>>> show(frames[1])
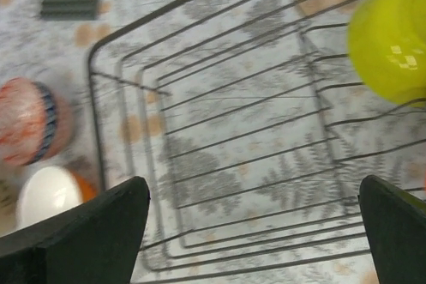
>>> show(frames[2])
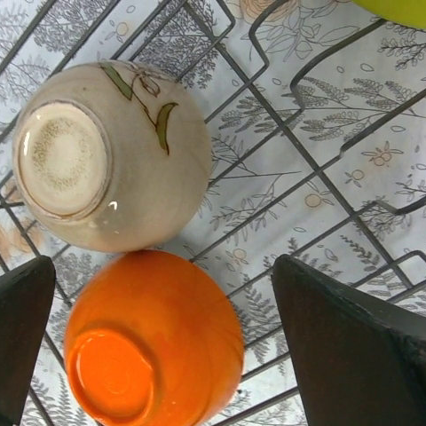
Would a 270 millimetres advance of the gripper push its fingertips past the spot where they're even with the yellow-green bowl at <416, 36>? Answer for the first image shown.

yes

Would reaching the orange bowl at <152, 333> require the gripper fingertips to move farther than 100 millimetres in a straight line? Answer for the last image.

no

